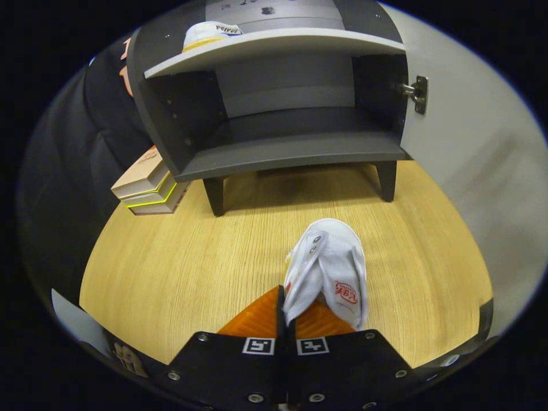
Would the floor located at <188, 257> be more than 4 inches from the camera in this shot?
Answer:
Yes.
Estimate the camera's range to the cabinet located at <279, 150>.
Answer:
22.8 centimeters.
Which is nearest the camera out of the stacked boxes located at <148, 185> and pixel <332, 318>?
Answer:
Pixel <332, 318>.
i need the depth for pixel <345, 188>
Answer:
32.5 centimeters.
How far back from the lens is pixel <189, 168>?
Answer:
24.2 centimeters.
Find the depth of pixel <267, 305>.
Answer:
11.2 centimeters.
